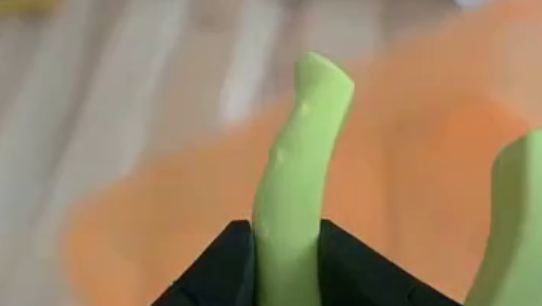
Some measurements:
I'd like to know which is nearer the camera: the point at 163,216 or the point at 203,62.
The point at 163,216

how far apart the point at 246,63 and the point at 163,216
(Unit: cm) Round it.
11 cm

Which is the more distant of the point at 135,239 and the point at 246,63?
The point at 246,63

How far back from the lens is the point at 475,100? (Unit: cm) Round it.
29 cm

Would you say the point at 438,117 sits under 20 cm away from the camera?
No

